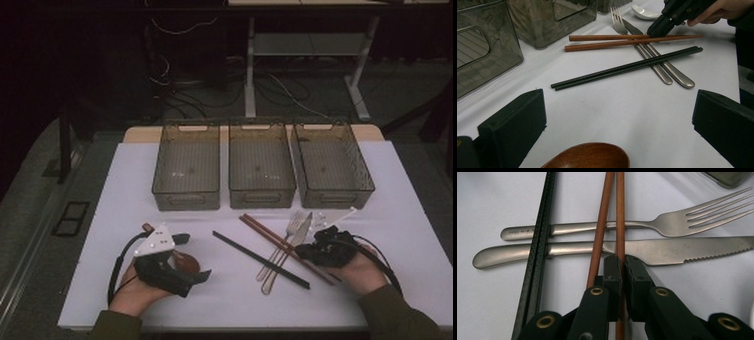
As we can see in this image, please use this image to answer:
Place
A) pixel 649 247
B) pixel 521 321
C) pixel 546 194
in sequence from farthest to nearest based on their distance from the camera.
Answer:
pixel 546 194
pixel 649 247
pixel 521 321

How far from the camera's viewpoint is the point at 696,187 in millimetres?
132

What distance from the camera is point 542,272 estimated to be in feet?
0.353

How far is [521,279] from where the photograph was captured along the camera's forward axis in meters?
0.116

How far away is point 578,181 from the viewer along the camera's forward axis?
14.8cm

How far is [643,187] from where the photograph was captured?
13.8cm

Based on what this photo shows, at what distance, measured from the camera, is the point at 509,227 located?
5.27 inches

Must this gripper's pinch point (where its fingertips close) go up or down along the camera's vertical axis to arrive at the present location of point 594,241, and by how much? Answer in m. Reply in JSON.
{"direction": "up", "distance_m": 0.019}

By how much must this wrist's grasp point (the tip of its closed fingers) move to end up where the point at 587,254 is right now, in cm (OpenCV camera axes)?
(-2.3, -1.0, 0.6)

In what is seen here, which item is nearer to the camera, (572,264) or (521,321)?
(521,321)

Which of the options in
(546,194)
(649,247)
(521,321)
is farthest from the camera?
(546,194)

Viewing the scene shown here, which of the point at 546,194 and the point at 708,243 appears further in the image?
the point at 546,194

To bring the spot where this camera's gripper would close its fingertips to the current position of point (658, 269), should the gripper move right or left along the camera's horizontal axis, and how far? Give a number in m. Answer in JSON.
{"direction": "right", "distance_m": 0.029}

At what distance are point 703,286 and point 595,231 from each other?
8.8 cm

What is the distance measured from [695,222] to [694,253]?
2.5cm

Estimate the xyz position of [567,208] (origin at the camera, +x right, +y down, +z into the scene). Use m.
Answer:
(-0.034, -0.043, 0.137)

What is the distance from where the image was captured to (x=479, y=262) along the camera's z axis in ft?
0.394

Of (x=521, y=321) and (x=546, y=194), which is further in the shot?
(x=546, y=194)

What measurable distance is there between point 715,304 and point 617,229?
8.1 centimetres

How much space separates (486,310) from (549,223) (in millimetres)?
81

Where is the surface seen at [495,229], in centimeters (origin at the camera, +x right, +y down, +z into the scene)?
(-9.9, -2.5, 13.6)

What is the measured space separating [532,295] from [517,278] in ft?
0.089

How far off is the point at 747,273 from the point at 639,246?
0.245 feet

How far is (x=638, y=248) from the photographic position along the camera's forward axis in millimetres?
113

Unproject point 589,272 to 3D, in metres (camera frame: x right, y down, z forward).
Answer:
(-0.009, 0.009, 0.091)

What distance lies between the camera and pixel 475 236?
0.136 metres

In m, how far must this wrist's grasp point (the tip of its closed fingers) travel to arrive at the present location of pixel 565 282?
0.040
